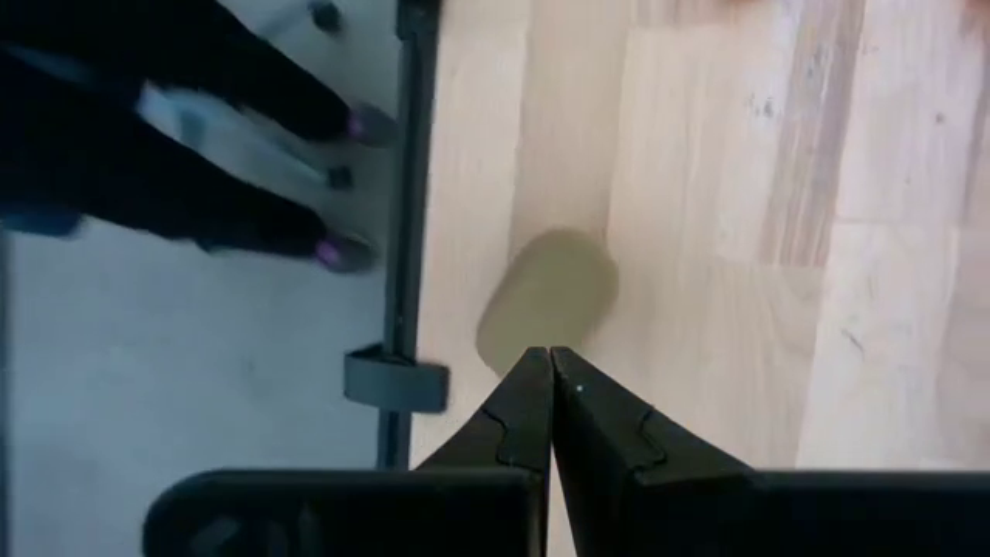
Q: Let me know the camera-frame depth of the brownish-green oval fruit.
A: 20.5 cm
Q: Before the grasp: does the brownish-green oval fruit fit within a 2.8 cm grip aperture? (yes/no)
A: no
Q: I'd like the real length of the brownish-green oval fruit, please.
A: 7.1 cm
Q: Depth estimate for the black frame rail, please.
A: 26.5 cm
